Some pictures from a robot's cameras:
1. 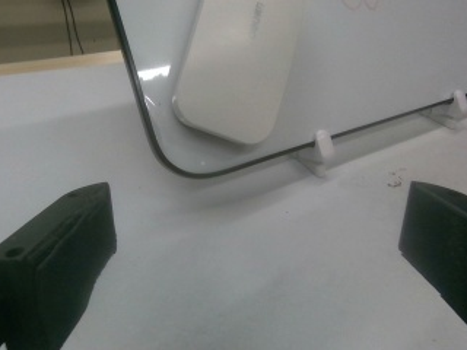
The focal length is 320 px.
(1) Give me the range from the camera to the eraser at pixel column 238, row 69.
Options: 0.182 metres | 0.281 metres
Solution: 0.182 metres
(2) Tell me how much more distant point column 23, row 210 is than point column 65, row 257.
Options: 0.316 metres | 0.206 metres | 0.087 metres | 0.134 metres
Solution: 0.134 metres
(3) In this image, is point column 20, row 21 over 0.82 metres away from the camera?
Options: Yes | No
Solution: Yes
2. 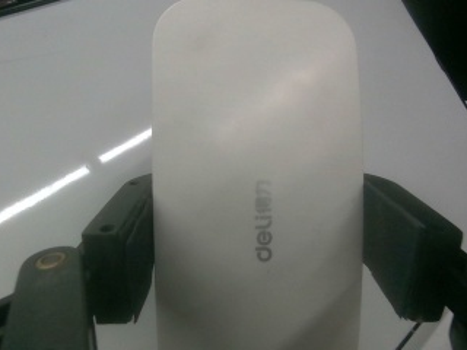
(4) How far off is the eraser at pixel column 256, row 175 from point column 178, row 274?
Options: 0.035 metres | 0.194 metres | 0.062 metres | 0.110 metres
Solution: 0.035 metres
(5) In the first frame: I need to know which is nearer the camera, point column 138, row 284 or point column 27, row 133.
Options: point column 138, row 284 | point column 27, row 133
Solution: point column 138, row 284
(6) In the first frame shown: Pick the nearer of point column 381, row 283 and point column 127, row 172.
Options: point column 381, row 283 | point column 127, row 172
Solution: point column 381, row 283
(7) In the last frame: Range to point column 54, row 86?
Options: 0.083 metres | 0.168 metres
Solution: 0.168 metres
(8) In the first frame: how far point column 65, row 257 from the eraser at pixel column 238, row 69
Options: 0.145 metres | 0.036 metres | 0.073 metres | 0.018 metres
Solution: 0.145 metres
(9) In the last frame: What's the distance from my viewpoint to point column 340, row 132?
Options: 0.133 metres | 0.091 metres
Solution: 0.091 metres
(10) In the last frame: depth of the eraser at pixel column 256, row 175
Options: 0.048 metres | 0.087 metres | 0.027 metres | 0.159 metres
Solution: 0.087 metres
